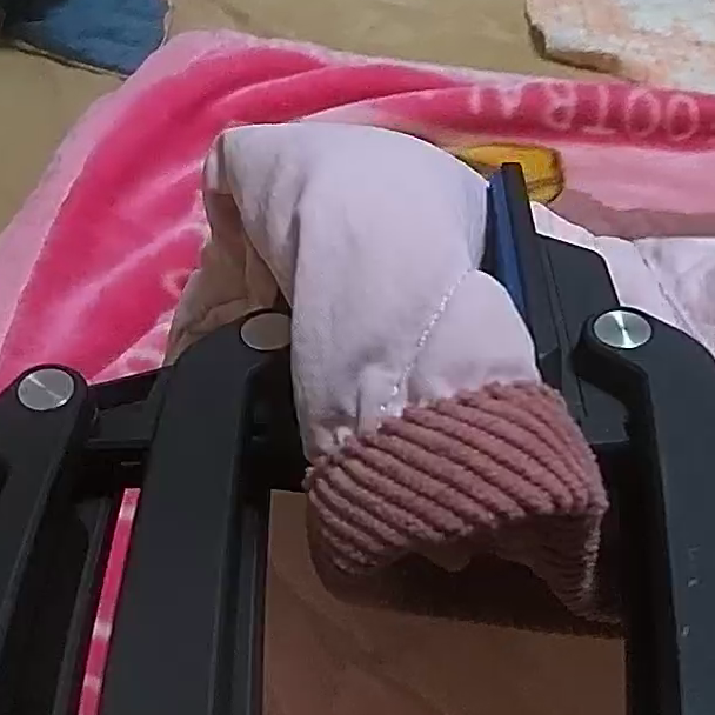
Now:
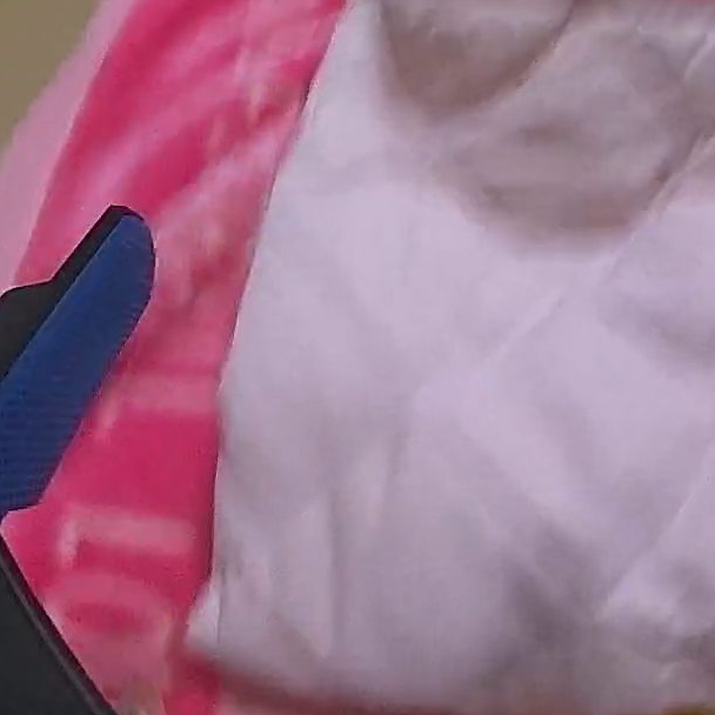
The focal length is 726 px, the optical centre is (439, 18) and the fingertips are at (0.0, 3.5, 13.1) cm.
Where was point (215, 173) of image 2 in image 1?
[172, 316]
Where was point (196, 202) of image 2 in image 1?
[154, 343]
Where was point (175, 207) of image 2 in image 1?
[134, 347]
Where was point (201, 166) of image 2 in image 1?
[161, 308]
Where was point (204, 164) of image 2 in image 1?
[163, 306]
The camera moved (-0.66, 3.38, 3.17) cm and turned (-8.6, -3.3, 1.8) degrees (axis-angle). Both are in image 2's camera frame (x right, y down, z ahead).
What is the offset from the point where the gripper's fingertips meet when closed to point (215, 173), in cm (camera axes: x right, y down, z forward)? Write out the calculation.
In image 1: (172, 316)
Lens distortion: too large to triangulate
Depth by eye ≈ 35.7 cm
Right of the camera ≈ -11.5 cm
Down from the camera ≈ 8.0 cm
From the fingertips = (right, down, depth) - fingertips = (-11.5, 8.0, 35.7) - (0.0, 3.5, 13.1) = (-11.5, 4.5, 22.6) cm
If I closed now, would that point be between the fingertips? no
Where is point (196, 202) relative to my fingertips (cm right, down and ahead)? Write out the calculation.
In image 1: (154, 343)
Lens distortion: too large to triangulate
Depth by eye ≈ 33.4 cm
Right of the camera ≈ -11.9 cm
Down from the camera ≈ 9.1 cm
From the fingertips = (right, down, depth) - fingertips = (-11.9, 9.1, 33.4) - (0.0, 3.5, 13.1) = (-11.9, 5.6, 20.3) cm
If I closed now, would that point be between the fingertips? no
